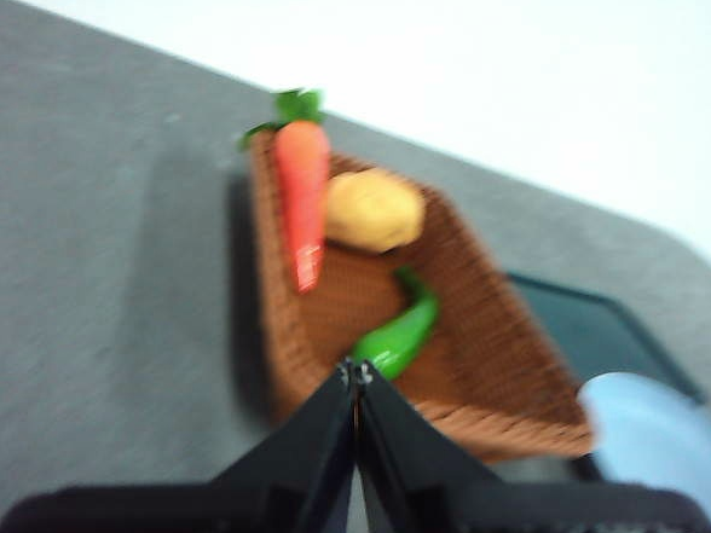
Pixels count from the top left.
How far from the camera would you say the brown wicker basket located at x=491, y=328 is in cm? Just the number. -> 38.6
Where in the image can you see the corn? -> can't see any corn
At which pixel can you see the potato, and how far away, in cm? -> x=375, y=210, 42.4 cm
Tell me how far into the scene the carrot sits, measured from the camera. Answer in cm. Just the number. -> 39.0
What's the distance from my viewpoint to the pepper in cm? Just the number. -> 32.9
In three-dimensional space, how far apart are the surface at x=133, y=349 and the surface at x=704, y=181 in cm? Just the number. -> 111.0
